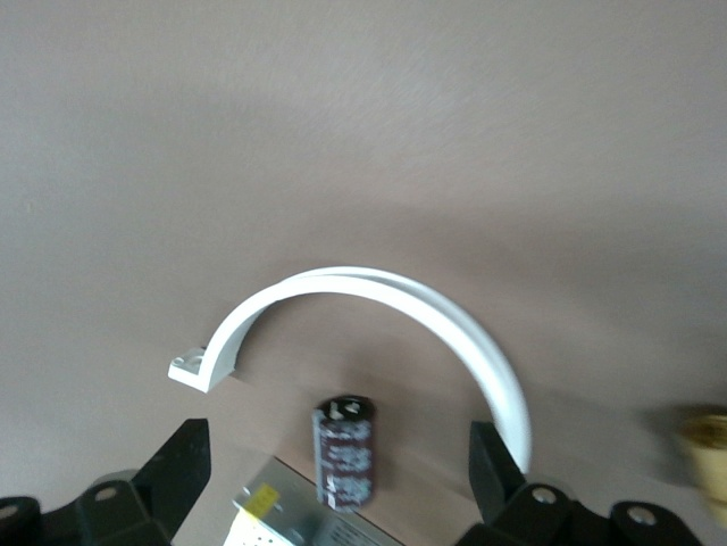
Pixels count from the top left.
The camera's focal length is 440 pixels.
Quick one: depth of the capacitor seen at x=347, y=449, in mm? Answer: 203 millimeters.
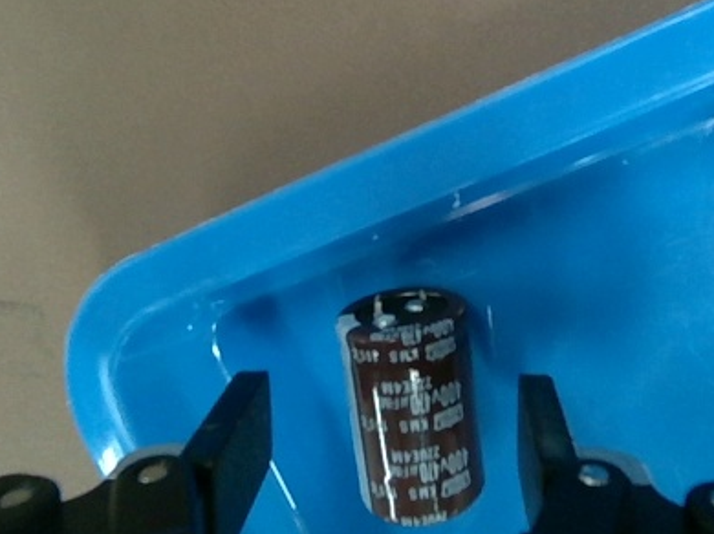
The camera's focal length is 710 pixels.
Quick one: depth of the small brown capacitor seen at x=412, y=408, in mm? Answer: 148 millimeters.
